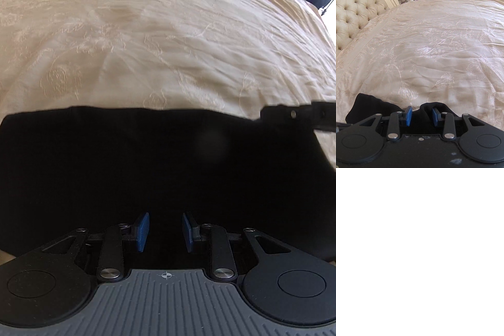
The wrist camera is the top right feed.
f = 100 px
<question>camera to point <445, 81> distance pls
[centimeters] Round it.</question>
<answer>19 cm</answer>
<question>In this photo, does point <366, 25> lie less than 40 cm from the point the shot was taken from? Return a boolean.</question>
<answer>false</answer>
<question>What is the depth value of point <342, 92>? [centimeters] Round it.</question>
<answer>34 cm</answer>
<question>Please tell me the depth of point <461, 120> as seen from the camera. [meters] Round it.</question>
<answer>0.08 m</answer>
